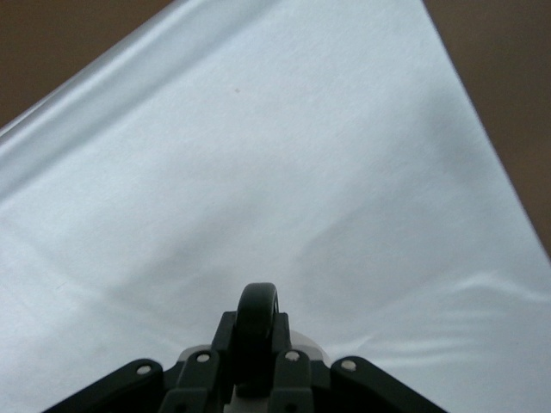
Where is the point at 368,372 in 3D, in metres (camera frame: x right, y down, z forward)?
(0.029, 0.053, 0.105)

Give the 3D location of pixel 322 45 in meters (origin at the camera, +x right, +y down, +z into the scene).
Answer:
(0.034, -0.124, 0.253)

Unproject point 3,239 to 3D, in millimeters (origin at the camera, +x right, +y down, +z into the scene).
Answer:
(-248, 29, 298)

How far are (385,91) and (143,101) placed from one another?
19.3cm

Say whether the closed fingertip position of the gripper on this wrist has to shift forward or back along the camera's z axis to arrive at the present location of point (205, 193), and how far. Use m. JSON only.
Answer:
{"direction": "forward", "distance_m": 0.121}

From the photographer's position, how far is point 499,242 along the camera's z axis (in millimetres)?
290

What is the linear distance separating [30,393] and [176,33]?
1.247ft

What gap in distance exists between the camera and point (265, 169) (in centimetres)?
27.9

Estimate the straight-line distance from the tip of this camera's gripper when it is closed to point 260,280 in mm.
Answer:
141

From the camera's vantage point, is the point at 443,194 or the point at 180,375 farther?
the point at 443,194

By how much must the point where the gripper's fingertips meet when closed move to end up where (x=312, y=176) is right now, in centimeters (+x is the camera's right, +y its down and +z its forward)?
(4.0, -8.6, 11.5)

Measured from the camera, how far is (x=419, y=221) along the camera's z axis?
28.7 centimetres

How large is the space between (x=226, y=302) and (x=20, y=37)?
0.274m

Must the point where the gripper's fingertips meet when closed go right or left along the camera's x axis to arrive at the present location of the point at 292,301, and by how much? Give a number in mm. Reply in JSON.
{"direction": "right", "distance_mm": 24}

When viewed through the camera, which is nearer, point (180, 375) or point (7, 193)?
point (180, 375)

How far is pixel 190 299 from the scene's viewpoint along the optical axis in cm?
31.1

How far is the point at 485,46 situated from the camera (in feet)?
0.827

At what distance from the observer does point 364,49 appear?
9.97 inches

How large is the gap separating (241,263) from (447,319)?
199mm

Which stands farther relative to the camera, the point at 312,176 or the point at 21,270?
the point at 21,270

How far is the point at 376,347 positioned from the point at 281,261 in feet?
0.417

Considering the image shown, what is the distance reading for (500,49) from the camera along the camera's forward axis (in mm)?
252

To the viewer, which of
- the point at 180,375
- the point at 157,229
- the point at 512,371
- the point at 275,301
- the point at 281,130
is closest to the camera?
the point at 180,375

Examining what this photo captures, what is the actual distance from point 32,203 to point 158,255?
11.8 centimetres

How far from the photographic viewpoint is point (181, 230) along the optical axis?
0.293 meters

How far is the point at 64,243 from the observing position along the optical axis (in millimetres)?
299

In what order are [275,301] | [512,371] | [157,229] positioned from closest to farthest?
[275,301] < [157,229] < [512,371]
